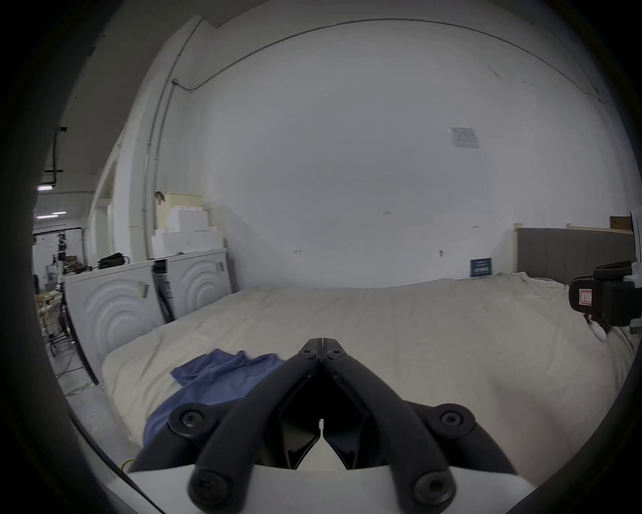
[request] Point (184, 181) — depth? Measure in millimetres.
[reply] 1640 mm
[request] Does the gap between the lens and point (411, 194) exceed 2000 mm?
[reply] no
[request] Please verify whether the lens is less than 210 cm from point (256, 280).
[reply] yes
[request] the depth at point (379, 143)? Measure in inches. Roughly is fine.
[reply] 42 in
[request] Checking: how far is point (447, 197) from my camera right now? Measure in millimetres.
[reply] 999 mm
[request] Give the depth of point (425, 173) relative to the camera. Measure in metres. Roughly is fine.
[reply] 1.02 m
